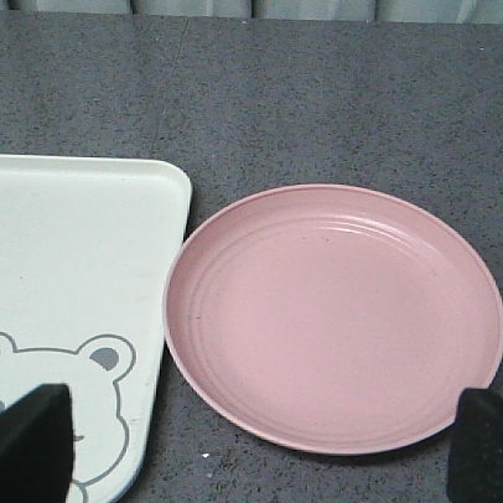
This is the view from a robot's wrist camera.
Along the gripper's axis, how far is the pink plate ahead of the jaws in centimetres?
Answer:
24.8 cm ahead.
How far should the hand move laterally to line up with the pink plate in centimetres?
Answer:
4.4 cm to the right or so.
